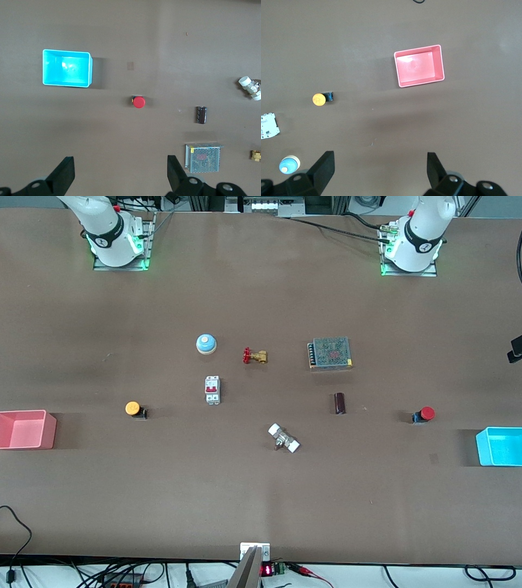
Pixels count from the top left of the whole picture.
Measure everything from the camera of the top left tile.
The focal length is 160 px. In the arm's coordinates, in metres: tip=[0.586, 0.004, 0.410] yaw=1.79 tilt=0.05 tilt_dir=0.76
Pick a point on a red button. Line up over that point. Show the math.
Red button: pixel (138, 101)
Going straight down, the gripper lands at: (125, 101)
Error right in the picture ~ 0.042 m
Error up in the picture ~ 0.008 m
Picture right, in the arm's axes = (cos(yaw), sin(yaw)) = (cos(1.79), sin(1.79)) = (-0.217, 0.976)
Picture up, in the arm's axes = (-sin(yaw), cos(yaw)) = (-0.976, -0.217)
Move = error right * picture right + error up * picture up = 0.042 * (-0.217, 0.976) + 0.008 * (-0.976, -0.217) = (-0.017, 0.039) m
Target = tip + move = (0.586, 0.004) + (-0.017, 0.039) = (0.569, 0.043) m
Distance to move = sqrt((-0.017)**2 + 0.039**2) = 0.043 m
Lined up before moving (within 0.02 m)? 0.043 >= 0.02, so no
